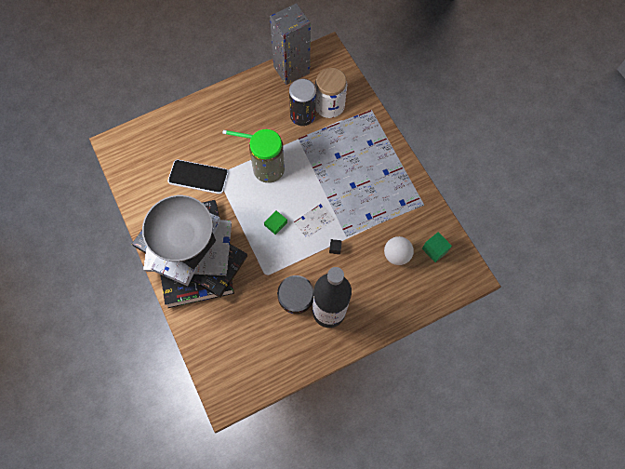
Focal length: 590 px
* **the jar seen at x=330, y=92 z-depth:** 1.45 m
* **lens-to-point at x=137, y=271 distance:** 2.37 m
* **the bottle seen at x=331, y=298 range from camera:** 1.16 m
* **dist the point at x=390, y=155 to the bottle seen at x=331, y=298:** 0.51 m
